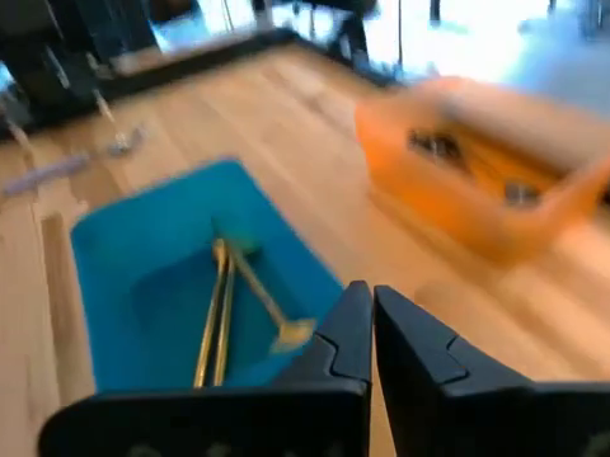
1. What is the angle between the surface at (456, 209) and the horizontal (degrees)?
about 84 degrees
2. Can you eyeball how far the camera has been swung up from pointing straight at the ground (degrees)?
about 48 degrees
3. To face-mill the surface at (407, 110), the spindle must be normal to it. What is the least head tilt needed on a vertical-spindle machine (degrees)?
about 76 degrees
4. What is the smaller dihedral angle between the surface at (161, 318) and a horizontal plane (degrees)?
about 2 degrees
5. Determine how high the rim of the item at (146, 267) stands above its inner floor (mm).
about 64 mm
